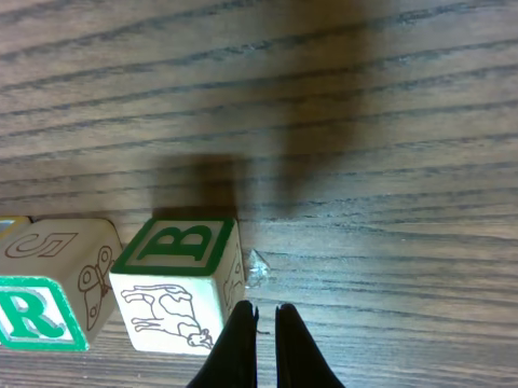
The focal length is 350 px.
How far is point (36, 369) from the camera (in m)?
0.167
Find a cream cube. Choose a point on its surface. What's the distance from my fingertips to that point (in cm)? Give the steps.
Where the fingertips would meet: pixel (275, 321), depth ≈ 9.5 cm
Cream cube: pixel (177, 271), depth ≈ 9.4 cm
Forward = object depth − fingertip depth = 9.4 − 9.5 = -0.1 cm
Right of the fingertips ≈ -2.6 cm
Down from the fingertips ≈ -1.4 cm
Distance = √(forward² + right² + down²) = √((-0.1)² + (-2.6)² + (-1.4)²) = 3.0 cm
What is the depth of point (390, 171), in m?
0.103
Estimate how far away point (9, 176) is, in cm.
11.6
